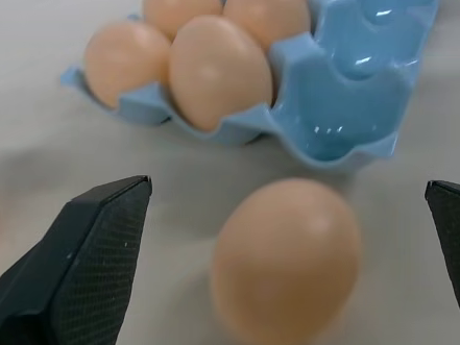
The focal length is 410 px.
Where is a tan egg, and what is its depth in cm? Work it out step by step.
Position in the image: (287, 250)
Edge pixels: (240, 342), (327, 188)
Size in the image = √((327 − 240)² + (342 − 188)²) = 177 px
True size ≈ 5.0 cm
Distance = focal length × true size / size in the image = 410 × 5.0 / 177 = 11.6 cm
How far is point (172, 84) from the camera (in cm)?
17.0
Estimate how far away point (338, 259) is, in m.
0.11
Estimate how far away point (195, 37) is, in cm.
16.5
